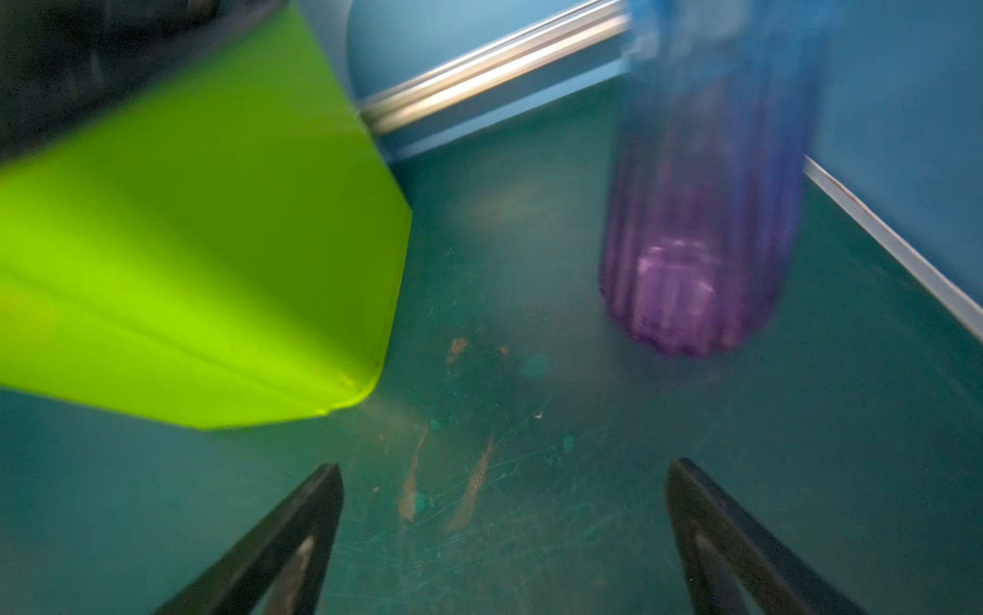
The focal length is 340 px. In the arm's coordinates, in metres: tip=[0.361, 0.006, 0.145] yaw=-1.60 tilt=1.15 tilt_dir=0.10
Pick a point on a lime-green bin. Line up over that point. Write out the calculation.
Lime-green bin: at (206, 223)
Where the gripper would land: (559, 526)
Error right in the picture ≈ -0.136 m
Error up in the picture ≈ 0.109 m
Picture right, in the arm's axes = (cos(yaw), sin(yaw)) = (cos(-1.60), sin(-1.60)) = (-0.029, -1.000)
Picture up, in the arm's axes = (-sin(yaw), cos(yaw)) = (1.000, -0.029)
Move = error right * picture right + error up * picture up = -0.136 * (-0.029, -1.000) + 0.109 * (1.000, -0.029) = (0.113, 0.133) m
Goal = tip + move = (0.361, 0.006) + (0.113, 0.133) = (0.474, 0.139) m
Length of the move = sqrt(0.113^2 + 0.133^2) = 0.175 m
Lined up before the move (within 0.02 m)? 0.175 >= 0.02, so no
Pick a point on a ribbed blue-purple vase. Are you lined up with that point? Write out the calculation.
Ribbed blue-purple vase: at (725, 60)
Where the gripper would land: (559, 526)
Error right in the picture ≈ 0.090 m
Error up in the picture ≈ 0.104 m
Picture right, in the arm's axes = (cos(yaw), sin(yaw)) = (cos(-1.60), sin(-1.60)) = (-0.029, -1.000)
Picture up, in the arm's axes = (-sin(yaw), cos(yaw)) = (1.000, -0.029)
Move = error right * picture right + error up * picture up = 0.090 * (-0.029, -1.000) + 0.104 * (1.000, -0.029) = (0.101, -0.093) m
Goal = tip + move = (0.361, 0.006) + (0.101, -0.093) = (0.462, -0.087) m
Length of the move = sqrt(0.101^2 + (-0.093)^2) = 0.137 m
Lined up (within 0.02 m)? 0.137 >= 0.02, so no
